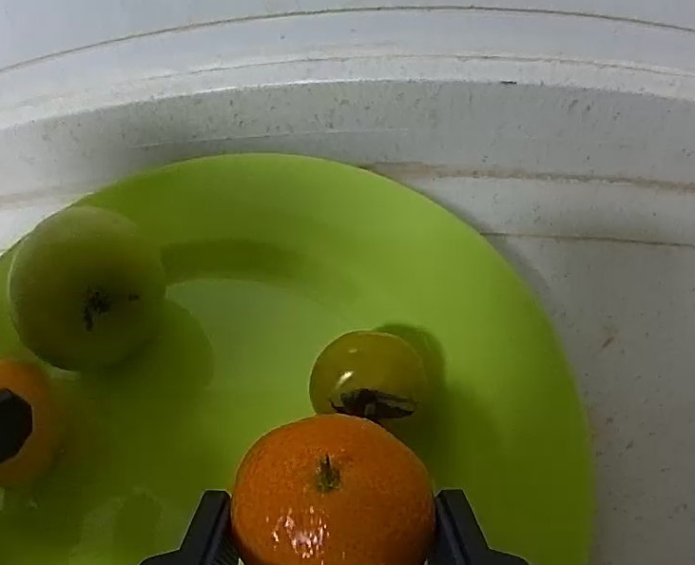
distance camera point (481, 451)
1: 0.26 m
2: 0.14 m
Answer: 2
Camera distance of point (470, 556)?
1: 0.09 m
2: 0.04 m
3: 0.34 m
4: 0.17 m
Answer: 1
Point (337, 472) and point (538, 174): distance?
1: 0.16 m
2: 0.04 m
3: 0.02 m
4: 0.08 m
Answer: 1
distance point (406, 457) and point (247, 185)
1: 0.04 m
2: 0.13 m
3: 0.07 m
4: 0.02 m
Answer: 2
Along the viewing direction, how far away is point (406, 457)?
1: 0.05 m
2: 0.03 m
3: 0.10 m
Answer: 3
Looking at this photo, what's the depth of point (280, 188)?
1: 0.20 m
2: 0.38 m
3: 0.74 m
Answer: 1
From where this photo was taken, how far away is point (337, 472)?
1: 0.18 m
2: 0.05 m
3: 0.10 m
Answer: 3
